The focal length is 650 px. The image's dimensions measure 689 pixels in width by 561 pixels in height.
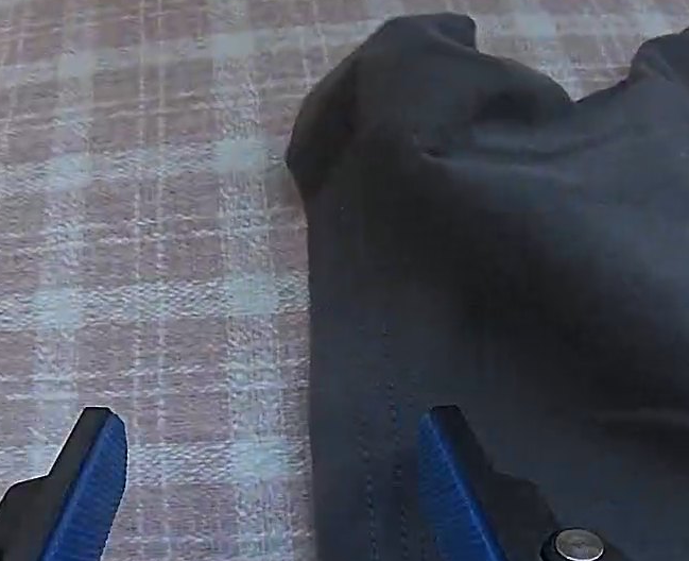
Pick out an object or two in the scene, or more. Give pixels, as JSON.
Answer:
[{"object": "checked bedcover", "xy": [90, 163]}, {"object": "dark grey T-shirt", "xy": [653, 272]}]

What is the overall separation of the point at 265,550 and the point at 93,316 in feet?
0.284

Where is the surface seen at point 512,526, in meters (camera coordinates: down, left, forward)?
(0.034, -0.024, 0.086)

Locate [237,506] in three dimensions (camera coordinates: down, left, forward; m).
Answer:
(0.061, 0.028, 0.168)

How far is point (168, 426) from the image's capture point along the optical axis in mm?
176

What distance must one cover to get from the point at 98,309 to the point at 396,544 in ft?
0.363

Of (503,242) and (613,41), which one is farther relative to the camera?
(613,41)

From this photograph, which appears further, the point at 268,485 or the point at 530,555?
the point at 268,485

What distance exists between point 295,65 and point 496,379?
0.132 m

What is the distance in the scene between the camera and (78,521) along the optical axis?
8.7cm

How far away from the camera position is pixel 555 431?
165 millimetres

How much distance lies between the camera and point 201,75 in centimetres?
22.6

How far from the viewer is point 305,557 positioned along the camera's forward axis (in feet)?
0.537

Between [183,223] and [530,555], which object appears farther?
[183,223]

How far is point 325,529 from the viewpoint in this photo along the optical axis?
16.1 cm

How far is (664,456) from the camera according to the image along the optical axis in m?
0.156

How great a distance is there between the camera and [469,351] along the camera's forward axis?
0.173 metres

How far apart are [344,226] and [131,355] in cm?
7.3
